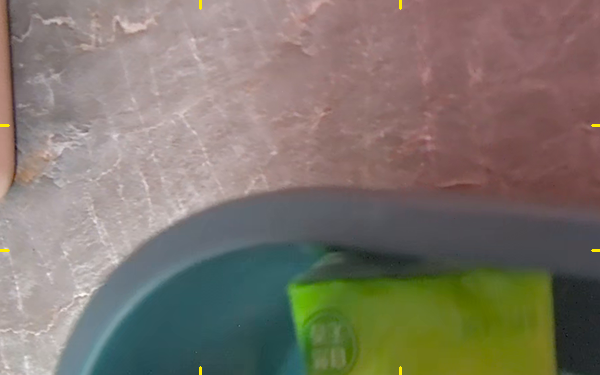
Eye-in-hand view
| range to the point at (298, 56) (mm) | 125 |
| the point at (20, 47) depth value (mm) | 179 |
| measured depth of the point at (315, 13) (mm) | 121 |
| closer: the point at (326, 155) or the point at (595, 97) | point at (595, 97) |
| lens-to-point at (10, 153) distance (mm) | 185 |
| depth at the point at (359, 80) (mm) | 117 |
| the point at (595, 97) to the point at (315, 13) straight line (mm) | 73 |
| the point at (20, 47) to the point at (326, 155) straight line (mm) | 115 |
